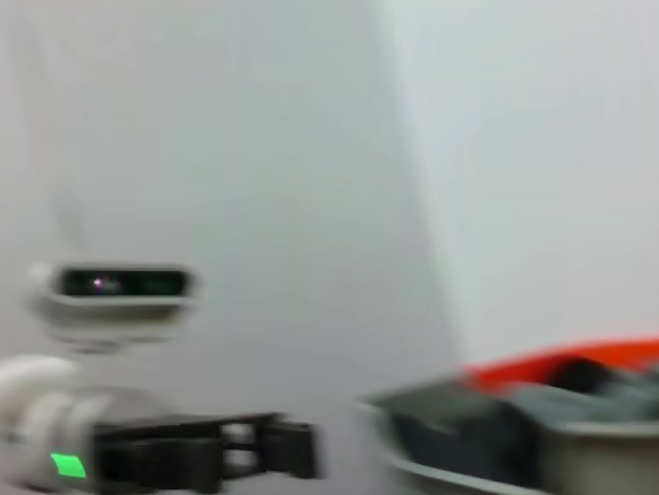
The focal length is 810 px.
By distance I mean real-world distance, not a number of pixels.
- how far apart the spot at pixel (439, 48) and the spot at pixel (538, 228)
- 23.5 cm.
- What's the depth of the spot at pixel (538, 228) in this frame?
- 81.7 cm.
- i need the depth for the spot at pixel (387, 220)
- 91.3 cm.
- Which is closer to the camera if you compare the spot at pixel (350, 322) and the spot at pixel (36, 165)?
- The spot at pixel (36, 165).
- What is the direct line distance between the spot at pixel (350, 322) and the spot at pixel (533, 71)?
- 31.8 cm.
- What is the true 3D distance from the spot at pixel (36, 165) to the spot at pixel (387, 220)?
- 37.5 cm.
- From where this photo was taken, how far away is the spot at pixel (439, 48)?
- 90.0 cm.
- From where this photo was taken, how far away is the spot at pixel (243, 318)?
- 82.6 cm.
